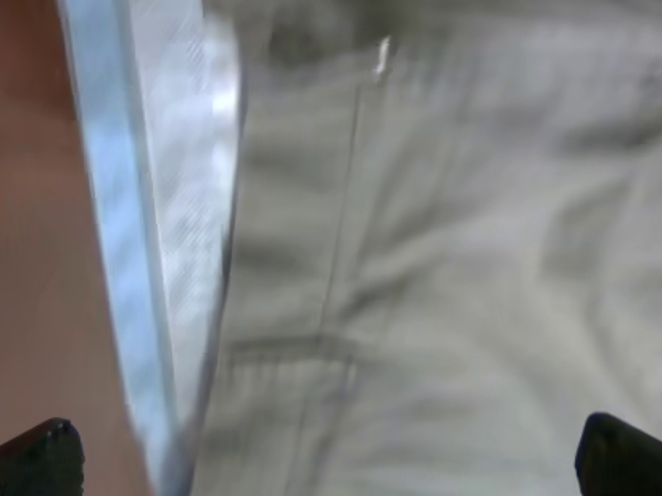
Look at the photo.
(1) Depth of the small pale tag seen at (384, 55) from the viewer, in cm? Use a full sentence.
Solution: In this image, the depth of the small pale tag seen at (384, 55) is roughly 17.5 centimetres.
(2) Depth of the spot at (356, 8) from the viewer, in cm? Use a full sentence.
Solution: In this image, the depth of the spot at (356, 8) is roughly 16.9 centimetres.
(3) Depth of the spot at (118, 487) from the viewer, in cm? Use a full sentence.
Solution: In this image, the depth of the spot at (118, 487) is roughly 21.6 centimetres.
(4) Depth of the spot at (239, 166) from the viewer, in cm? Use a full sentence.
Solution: In this image, the depth of the spot at (239, 166) is roughly 17.9 centimetres.
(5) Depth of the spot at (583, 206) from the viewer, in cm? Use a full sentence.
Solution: In this image, the depth of the spot at (583, 206) is roughly 21.2 centimetres.
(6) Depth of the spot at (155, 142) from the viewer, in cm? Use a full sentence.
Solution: In this image, the depth of the spot at (155, 142) is roughly 17.0 centimetres.
